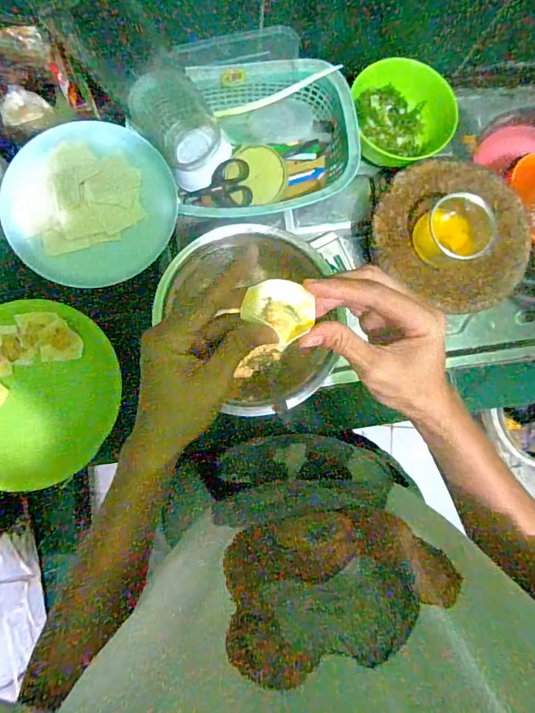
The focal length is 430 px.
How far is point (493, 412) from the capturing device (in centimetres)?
107.5

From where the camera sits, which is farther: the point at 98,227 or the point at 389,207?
the point at 389,207

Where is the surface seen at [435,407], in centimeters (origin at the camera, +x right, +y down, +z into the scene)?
(12.1, 3.5, 31.2)

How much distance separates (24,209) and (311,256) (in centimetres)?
31.5

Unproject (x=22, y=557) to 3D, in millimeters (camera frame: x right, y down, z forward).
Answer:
(-314, 255, 576)

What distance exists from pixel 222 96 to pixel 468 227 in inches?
14.72

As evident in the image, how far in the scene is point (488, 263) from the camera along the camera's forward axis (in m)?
0.562

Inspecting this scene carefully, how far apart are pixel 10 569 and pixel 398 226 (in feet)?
2.181

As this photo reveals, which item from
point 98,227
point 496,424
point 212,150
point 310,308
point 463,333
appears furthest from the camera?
point 496,424

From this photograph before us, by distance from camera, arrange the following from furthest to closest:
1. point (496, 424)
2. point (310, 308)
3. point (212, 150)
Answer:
point (496, 424) → point (212, 150) → point (310, 308)

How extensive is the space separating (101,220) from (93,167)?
0.060 meters

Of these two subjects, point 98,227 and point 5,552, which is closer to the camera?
point 98,227

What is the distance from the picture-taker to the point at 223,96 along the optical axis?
1.748 feet

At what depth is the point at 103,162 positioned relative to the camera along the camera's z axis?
460 millimetres

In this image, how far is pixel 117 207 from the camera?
18.24 inches

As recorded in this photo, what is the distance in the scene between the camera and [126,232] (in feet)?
1.529

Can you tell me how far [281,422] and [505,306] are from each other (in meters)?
0.392

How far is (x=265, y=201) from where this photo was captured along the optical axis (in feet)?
1.747

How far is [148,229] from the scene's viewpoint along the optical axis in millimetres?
475

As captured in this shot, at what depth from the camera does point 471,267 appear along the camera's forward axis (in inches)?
22.36

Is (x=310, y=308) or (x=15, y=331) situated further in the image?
(x=15, y=331)

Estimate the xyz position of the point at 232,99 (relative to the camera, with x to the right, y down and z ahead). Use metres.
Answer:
(-0.046, -0.341, 0.538)

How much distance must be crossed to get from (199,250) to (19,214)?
0.187 meters
